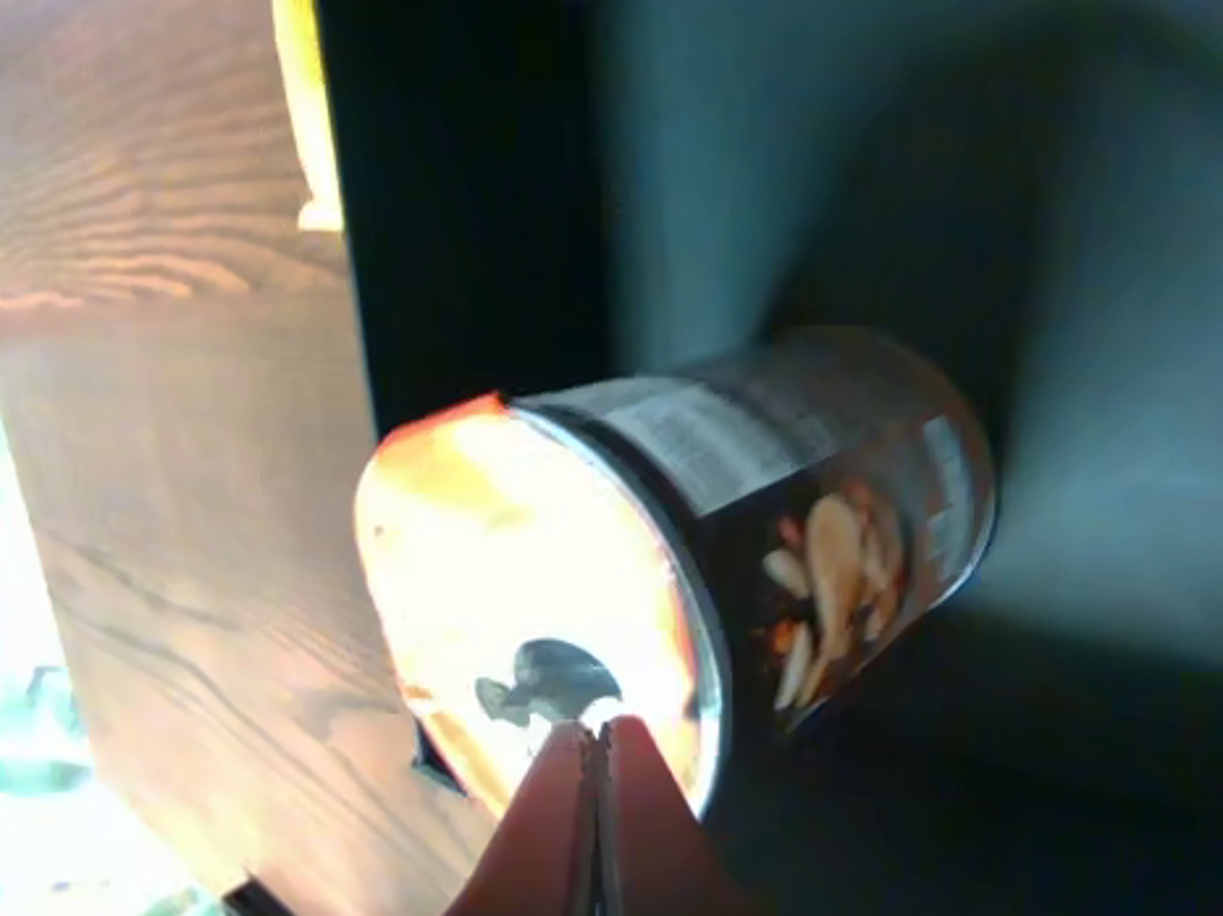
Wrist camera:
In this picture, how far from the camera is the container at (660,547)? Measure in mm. 99 millimetres.
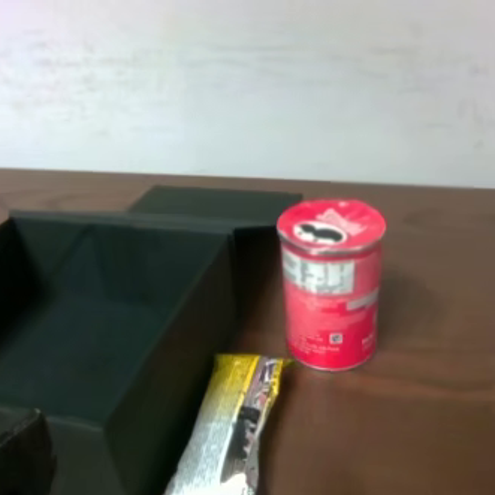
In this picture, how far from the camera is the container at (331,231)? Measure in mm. 314 millimetres.
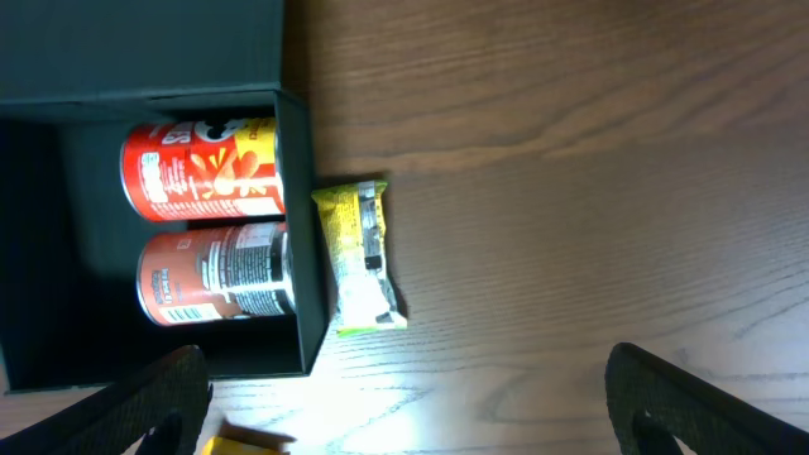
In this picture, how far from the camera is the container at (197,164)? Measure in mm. 254 millimetres.
